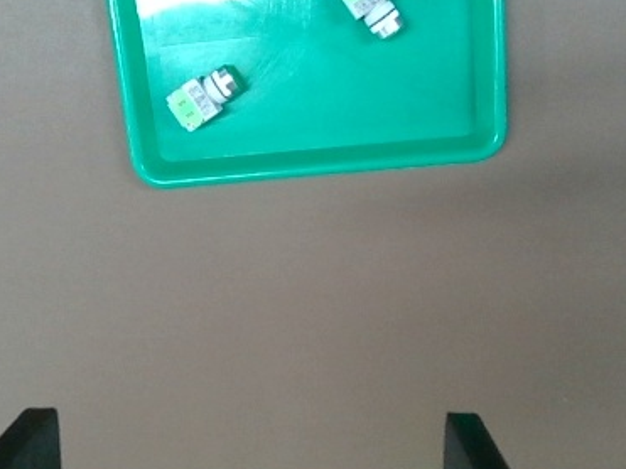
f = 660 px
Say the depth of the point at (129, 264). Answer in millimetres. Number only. 642
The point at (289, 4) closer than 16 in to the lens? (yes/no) no
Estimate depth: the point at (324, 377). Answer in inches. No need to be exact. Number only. 27
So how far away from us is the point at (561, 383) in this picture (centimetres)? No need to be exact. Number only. 68
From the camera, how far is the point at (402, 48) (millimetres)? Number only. 581
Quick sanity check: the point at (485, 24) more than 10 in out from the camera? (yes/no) yes
